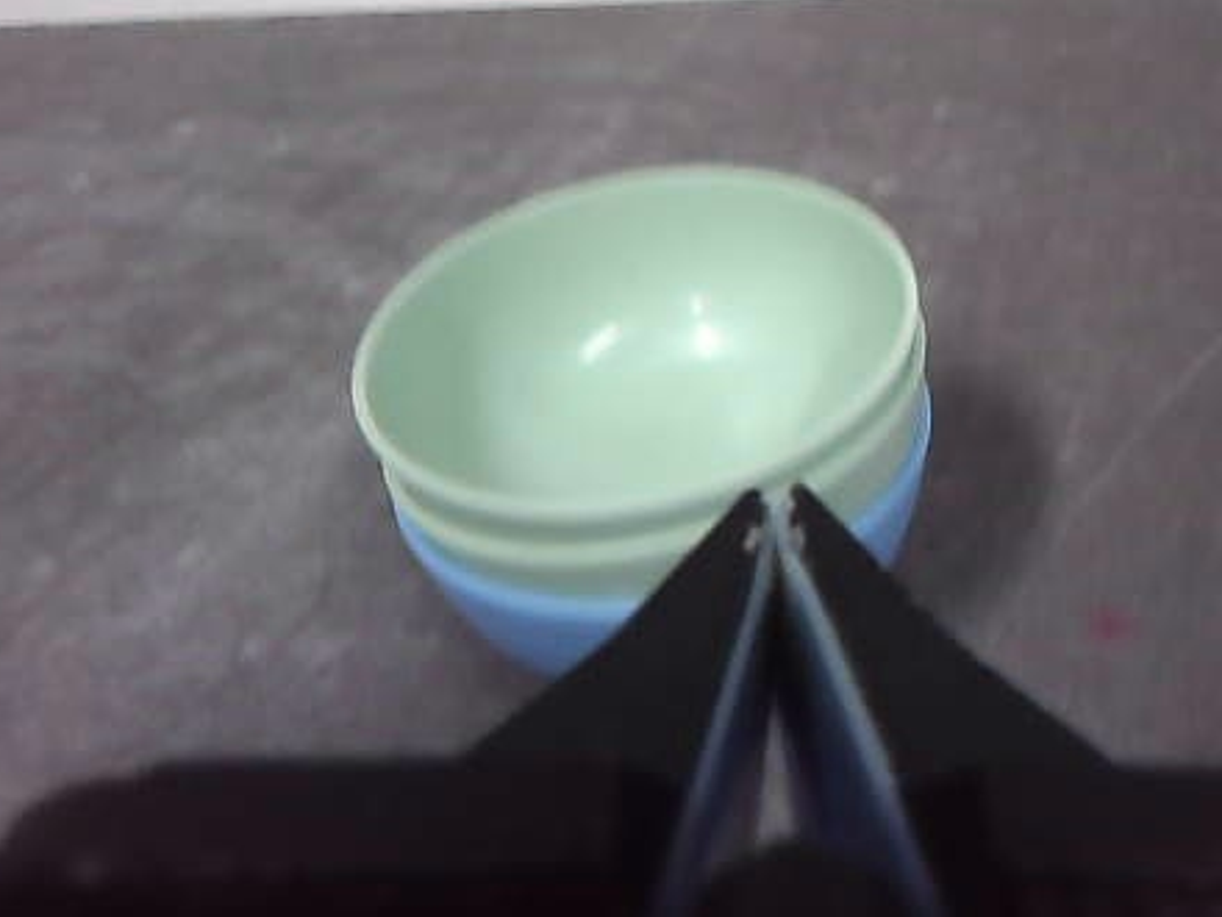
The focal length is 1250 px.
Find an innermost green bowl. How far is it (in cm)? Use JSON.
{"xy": [640, 340], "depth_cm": 38.6}
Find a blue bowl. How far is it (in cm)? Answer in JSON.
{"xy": [548, 632], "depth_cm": 26.9}
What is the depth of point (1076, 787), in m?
0.06
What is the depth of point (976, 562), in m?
0.34
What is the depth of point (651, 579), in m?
0.26
